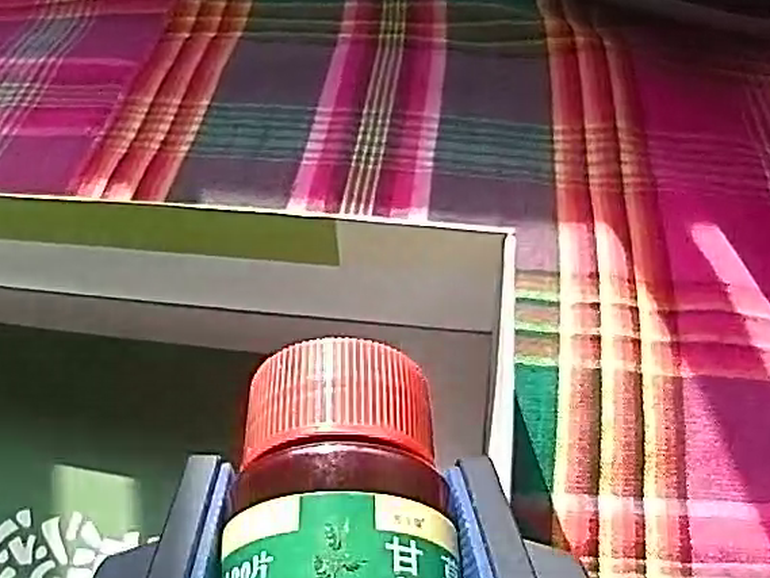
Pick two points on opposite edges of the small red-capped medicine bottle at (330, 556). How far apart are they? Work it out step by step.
True size ~ 2.9 cm
Endpoints: (221, 556), (458, 556)
Size in the image = 458 - 221 = 237 px
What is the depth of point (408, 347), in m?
0.191
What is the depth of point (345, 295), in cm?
18.8
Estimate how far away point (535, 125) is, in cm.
25.3
